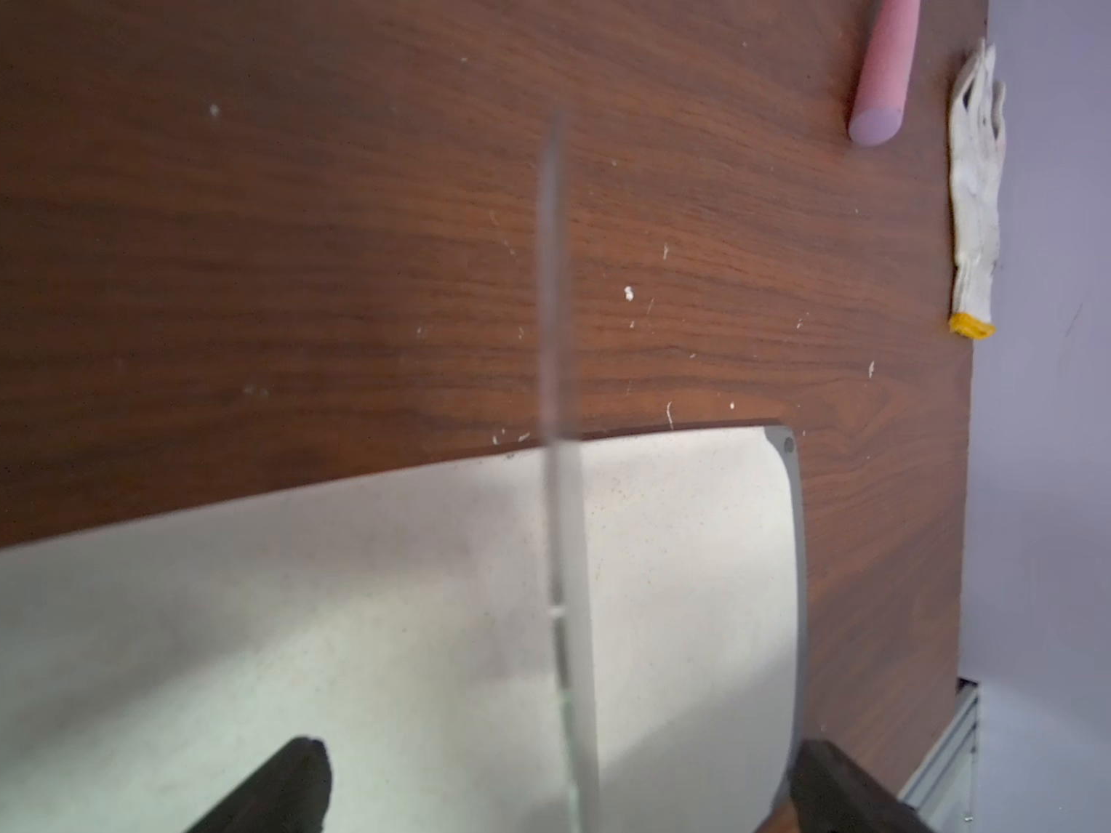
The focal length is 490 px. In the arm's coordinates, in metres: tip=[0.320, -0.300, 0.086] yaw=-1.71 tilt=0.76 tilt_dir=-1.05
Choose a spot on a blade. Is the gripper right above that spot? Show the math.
Blade: at (561, 431)
Spot straight below the gripper: (431, 639)
Gap right in the picture ≈ 0.047 m
Gap up in the picture ≈ 0.058 m
Picture right, in the arm's axes = (cos(yaw), sin(yaw)) = (cos(-1.71), sin(-1.71)) = (-0.139, -0.990)
Picture up, in the arm's axes = (-sin(yaw), cos(yaw)) = (0.990, -0.139)
Move = gap right × picture right + gap up × picture up = 0.047 × (-0.139, -0.990) + 0.058 × (0.990, -0.139) = (0.051, -0.055) m
Target = tip + move = (0.320, -0.300) + (0.051, -0.055) = (0.371, -0.355) m
Length of the move = √(0.051² + (-0.055)²) = 0.075 m
Lined up (within 0.02 m)? 0.075 ≥ 0.02, so no
